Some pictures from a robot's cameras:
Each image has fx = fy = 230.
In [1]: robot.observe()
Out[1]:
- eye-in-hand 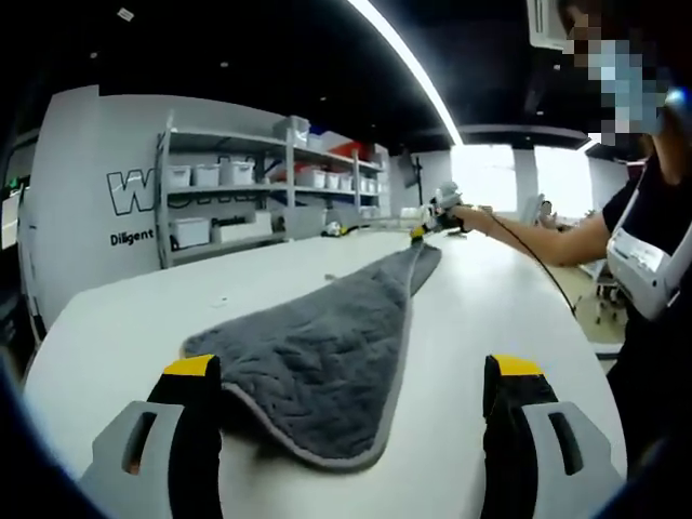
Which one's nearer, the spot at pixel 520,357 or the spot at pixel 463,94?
the spot at pixel 520,357
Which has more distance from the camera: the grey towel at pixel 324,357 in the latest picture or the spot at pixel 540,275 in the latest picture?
the spot at pixel 540,275 in the latest picture
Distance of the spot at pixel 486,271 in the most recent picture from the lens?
19 inches
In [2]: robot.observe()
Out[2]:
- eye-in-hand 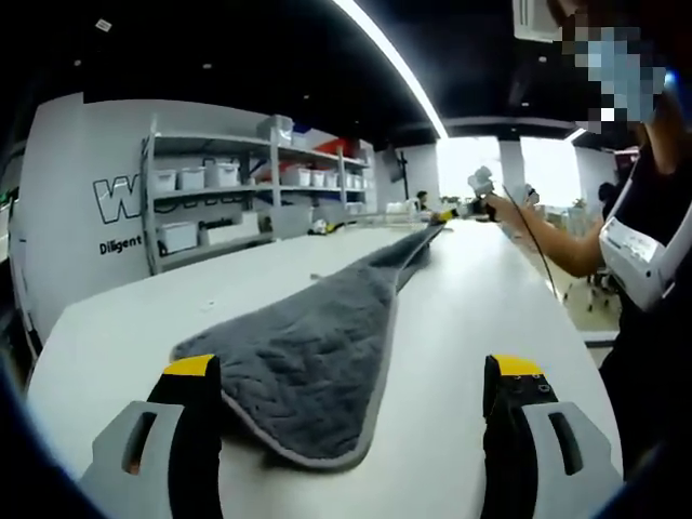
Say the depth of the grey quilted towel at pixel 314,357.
8 inches
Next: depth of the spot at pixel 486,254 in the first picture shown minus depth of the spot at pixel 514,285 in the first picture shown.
12 inches
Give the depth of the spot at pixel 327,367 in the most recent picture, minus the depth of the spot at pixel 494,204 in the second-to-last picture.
-189 inches
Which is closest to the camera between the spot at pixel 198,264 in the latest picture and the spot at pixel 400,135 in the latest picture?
the spot at pixel 198,264 in the latest picture
